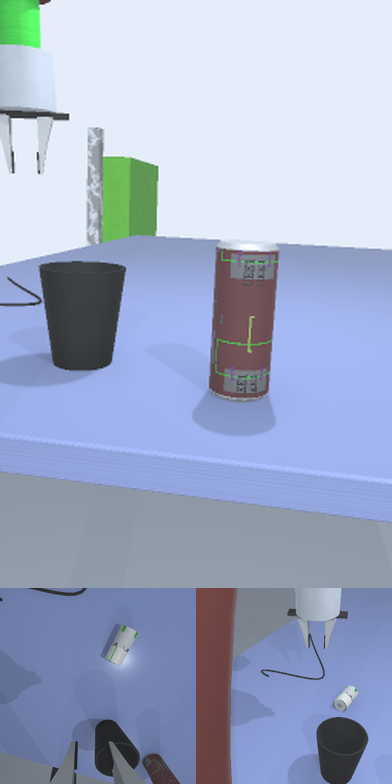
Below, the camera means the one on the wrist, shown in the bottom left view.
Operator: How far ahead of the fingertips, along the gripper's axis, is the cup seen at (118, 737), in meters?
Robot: 0.109 meters
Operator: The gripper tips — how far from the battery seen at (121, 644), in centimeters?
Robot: 18.6 centimeters
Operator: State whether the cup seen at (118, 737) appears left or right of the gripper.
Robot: right
